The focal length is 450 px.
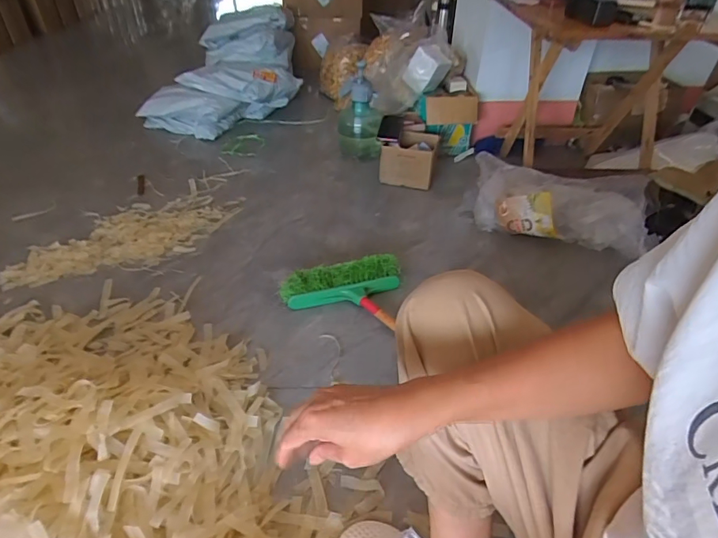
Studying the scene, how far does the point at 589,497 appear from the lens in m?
0.39

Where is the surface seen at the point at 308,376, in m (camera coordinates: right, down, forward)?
(-0.100, 0.214, 0.904)

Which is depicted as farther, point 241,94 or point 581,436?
point 241,94

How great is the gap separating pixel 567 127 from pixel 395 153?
668 mm

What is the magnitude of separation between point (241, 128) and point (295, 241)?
85.2 cm

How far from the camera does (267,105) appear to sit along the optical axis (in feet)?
6.15

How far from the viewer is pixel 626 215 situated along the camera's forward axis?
1119 mm

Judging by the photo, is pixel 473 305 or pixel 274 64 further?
pixel 274 64

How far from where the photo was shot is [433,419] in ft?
1.15

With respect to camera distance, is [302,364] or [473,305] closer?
[473,305]

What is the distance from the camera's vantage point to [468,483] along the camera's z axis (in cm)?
47.8

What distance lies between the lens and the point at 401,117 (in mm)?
1579

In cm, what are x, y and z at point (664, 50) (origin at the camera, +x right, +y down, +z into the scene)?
(79.4, -56.7, 118.2)

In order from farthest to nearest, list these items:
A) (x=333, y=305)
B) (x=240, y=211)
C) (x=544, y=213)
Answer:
1. (x=240, y=211)
2. (x=544, y=213)
3. (x=333, y=305)

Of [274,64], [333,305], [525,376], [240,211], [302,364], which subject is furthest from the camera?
[274,64]

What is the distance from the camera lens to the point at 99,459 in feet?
2.24

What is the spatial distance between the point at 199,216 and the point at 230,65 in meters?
0.94

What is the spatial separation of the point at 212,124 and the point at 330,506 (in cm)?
148.7

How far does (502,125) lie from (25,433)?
1.55 metres

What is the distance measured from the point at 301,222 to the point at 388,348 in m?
0.53

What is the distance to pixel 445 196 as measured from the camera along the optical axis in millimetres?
1486

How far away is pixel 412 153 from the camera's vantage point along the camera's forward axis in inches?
55.34

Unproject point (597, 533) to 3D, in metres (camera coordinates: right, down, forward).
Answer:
(0.184, 0.204, 0.351)
